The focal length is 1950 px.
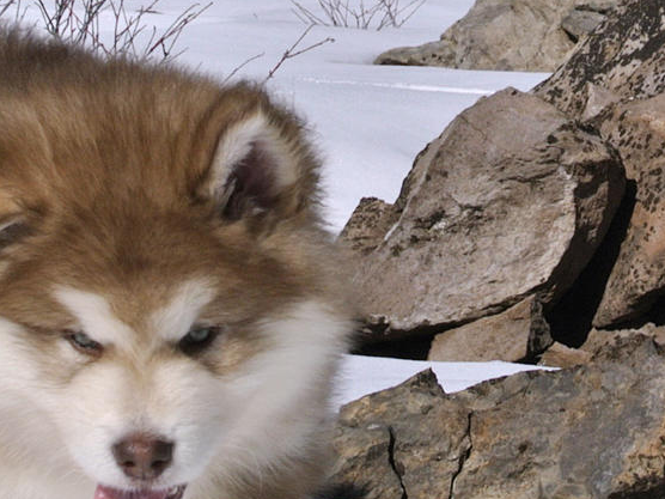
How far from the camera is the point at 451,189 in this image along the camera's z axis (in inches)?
243

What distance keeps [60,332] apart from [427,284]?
370 centimetres

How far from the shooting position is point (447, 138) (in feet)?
20.8

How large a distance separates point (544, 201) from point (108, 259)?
146 inches

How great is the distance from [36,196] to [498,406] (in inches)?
80.5

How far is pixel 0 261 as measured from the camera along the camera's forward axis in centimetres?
255

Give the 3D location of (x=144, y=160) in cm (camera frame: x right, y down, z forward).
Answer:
(-24, -11, 256)

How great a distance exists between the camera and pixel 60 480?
263cm

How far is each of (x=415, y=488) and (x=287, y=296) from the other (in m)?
1.75

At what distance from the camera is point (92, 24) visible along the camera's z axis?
8.92m

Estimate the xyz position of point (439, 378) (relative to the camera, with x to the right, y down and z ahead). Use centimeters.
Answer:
(29, 34, 518)

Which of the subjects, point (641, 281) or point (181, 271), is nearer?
point (181, 271)

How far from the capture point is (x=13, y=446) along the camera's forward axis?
2620 mm

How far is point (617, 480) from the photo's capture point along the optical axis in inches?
158

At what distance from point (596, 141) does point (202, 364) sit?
3907 millimetres

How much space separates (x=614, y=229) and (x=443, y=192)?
626 millimetres

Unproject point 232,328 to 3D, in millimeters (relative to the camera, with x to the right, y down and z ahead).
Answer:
(-119, 97, 2456)

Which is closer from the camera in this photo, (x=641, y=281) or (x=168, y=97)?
(x=168, y=97)

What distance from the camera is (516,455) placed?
13.8 ft

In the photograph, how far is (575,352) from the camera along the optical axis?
6.00m
